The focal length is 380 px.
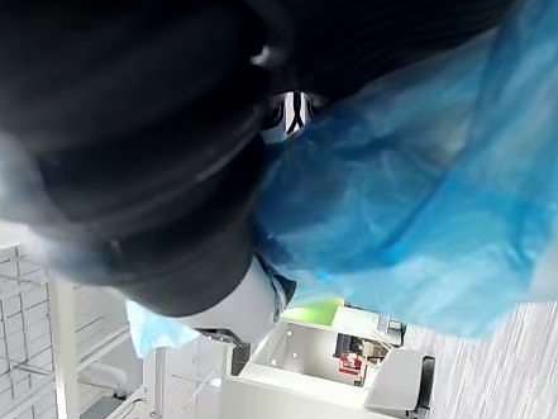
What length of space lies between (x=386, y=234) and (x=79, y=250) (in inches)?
2.28

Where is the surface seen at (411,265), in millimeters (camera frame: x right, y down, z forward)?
(28, 12, 79)

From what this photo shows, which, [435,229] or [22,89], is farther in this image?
[435,229]

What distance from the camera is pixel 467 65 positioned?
0.064m

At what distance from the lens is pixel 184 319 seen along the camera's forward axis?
0.307 ft

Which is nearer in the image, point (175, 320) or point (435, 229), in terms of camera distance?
point (435, 229)

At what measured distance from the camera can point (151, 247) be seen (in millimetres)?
67

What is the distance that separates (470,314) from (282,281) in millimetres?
47

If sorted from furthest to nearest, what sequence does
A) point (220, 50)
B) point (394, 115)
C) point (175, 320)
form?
point (175, 320) → point (394, 115) → point (220, 50)

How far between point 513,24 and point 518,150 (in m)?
0.020

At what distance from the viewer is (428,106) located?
0.069 meters

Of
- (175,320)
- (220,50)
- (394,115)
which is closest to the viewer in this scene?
(220,50)

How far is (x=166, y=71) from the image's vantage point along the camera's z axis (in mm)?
49

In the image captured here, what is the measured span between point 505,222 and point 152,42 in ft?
0.220

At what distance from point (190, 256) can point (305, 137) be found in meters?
0.035

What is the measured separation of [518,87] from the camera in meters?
0.061

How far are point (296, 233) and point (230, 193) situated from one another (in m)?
0.021

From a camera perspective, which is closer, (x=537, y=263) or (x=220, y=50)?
(x=220, y=50)

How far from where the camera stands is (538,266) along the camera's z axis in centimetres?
7.2

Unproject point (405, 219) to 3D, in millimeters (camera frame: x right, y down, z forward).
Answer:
(26, 2, 76)

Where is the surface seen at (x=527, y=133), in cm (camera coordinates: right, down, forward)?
(4.2, -1.3, 6.3)

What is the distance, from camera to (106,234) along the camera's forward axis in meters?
0.065

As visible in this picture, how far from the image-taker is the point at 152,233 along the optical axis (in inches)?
2.57
